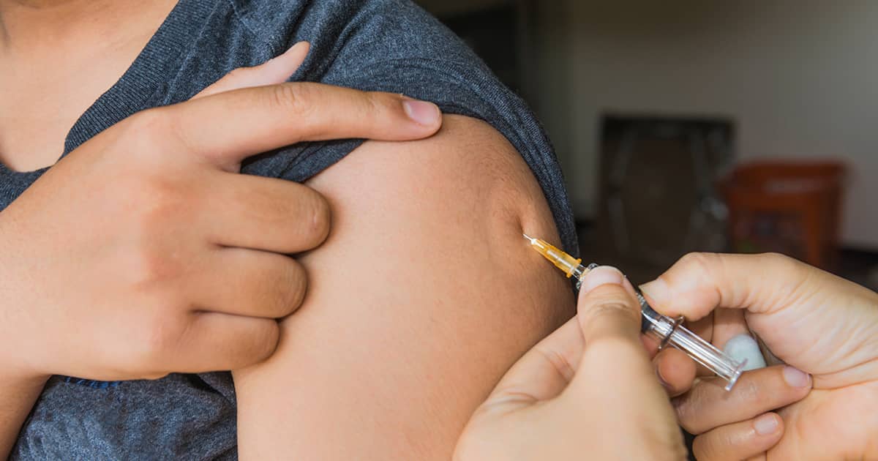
What's the camera's distance to the syringe at (654, 320)?
A. 6.6 in
B. 14.4 in
C. 1.4 in
D. 3.1 in
Answer:
B
